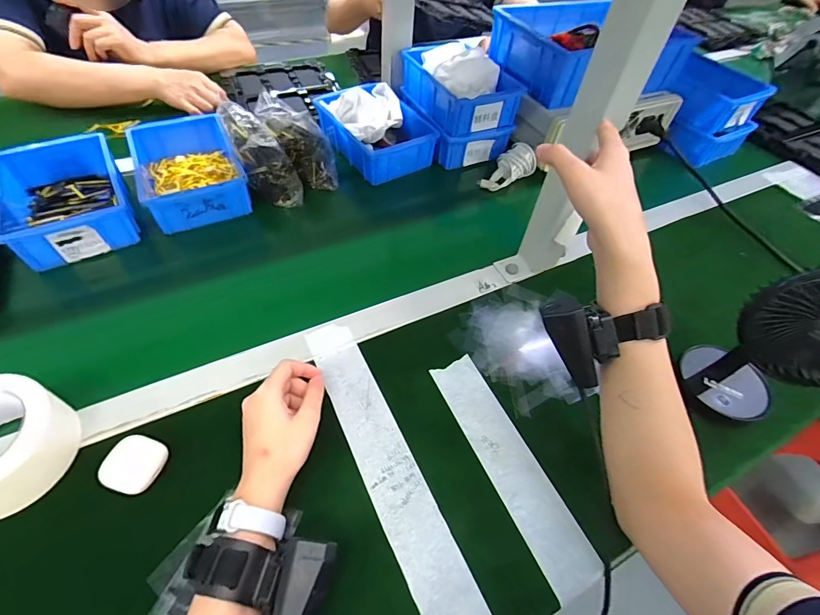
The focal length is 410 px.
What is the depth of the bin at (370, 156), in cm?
71.0
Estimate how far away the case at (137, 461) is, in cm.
36.5
